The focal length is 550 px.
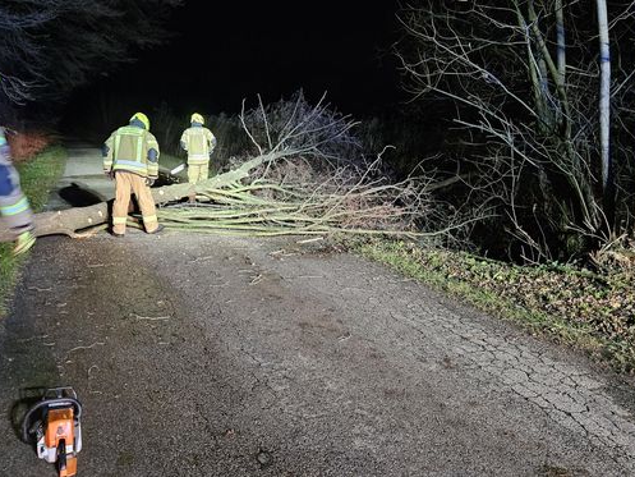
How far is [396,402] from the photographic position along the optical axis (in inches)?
150

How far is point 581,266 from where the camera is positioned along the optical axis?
690 centimetres

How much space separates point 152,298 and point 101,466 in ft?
8.95

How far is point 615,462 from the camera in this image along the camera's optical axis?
3.23m

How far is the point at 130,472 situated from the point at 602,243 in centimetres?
632

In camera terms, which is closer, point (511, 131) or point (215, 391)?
point (215, 391)

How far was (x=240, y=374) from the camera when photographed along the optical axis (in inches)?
163

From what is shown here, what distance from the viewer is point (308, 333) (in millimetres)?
4944

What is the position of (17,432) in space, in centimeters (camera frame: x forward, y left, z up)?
(327, 173, -112)

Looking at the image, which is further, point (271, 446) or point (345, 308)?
point (345, 308)

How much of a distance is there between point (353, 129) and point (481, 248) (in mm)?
5557

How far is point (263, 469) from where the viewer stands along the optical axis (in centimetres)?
306

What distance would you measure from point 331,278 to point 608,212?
407cm

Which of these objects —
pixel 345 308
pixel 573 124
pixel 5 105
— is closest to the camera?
pixel 345 308

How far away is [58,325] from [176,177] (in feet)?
30.6

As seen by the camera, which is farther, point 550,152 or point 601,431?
point 550,152

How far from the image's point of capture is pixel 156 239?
804 cm

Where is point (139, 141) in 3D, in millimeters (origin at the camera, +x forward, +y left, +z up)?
(7781, 2456, 1345)

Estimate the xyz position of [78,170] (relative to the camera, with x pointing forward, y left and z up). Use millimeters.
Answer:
(14989, 6341, 1800)

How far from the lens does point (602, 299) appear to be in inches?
225

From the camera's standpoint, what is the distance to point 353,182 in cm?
1022

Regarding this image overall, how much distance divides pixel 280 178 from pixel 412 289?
4.94 metres

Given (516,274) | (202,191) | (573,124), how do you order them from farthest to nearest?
(202,191) > (573,124) > (516,274)
